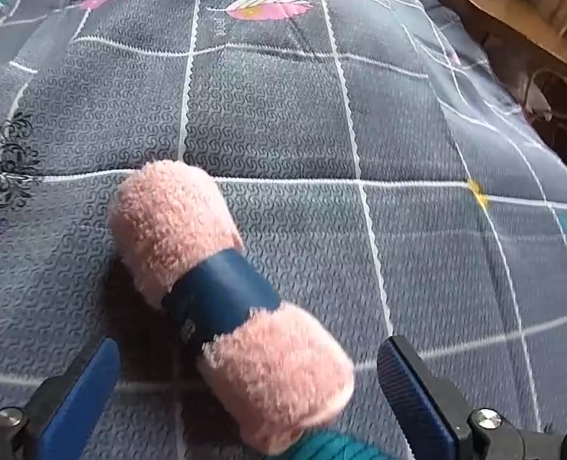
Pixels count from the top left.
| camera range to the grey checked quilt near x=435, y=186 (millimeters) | 239 |
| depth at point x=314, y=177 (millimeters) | 220 |
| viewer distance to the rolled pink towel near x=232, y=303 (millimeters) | 131 |
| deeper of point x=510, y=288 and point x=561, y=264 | point x=561, y=264 |
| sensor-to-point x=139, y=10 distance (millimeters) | 238 |
